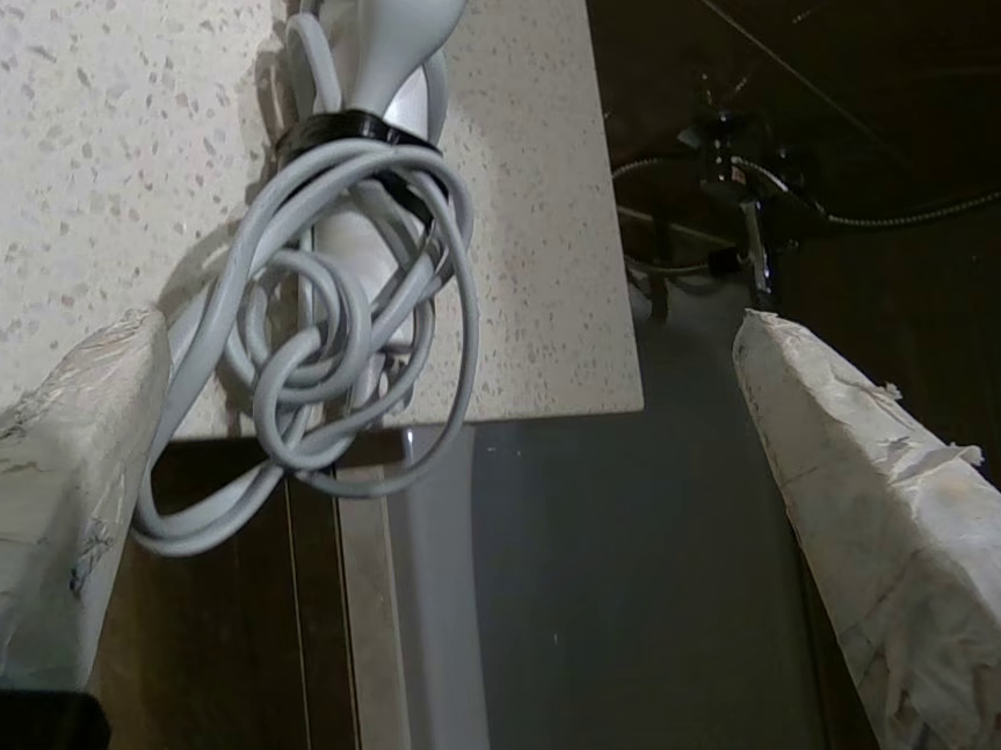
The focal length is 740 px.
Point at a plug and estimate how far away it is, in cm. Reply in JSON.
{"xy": [410, 7], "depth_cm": 20.1}
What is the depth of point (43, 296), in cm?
18.1
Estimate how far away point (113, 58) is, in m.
0.203
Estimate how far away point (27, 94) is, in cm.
18.6
